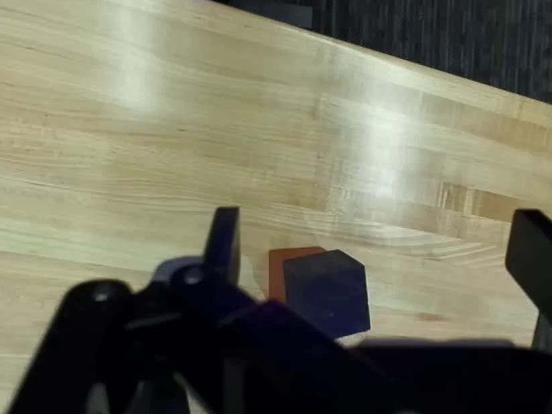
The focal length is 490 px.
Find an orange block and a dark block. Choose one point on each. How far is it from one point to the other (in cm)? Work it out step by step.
Orange block: pixel (280, 255), depth ≈ 43.3 cm
Dark block: pixel (325, 275), depth ≈ 36.2 cm
Difference across the image ≈ 3.4 cm
Depth difference = 43.3 - 36.2 = 7.1 cm
Distance = √(difference across the image² + depth difference²) = √(3.4² + 7.1²) = 7.9 cm
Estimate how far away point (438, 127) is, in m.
0.479
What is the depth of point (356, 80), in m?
0.454
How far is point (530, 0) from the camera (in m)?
1.634
